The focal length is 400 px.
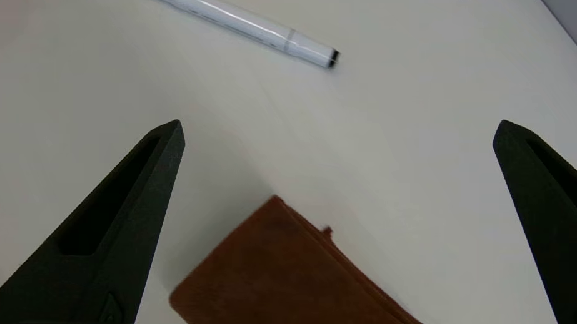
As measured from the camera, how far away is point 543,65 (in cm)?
31.6

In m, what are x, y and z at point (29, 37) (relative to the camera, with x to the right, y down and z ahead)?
(-0.191, -0.093, 0.300)

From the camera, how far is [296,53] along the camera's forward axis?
303 mm

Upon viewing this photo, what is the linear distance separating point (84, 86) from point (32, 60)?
0.043 metres

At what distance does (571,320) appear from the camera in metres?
0.087

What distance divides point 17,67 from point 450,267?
35.0 centimetres

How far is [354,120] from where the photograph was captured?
0.998ft

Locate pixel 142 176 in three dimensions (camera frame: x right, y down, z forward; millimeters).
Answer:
(-36, 4, 101)

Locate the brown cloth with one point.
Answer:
[299, 303]

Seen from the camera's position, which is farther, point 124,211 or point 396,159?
point 396,159

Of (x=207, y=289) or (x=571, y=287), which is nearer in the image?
(x=571, y=287)

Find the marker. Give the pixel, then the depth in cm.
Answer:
(237, 19), 29.8 cm

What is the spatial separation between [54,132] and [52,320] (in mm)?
263

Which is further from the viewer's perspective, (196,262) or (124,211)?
(196,262)

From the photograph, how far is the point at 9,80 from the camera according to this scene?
296mm

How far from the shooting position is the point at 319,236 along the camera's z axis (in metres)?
0.269

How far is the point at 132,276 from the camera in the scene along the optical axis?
0.302ft

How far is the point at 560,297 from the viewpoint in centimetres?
9.1

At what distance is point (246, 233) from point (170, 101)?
115 millimetres
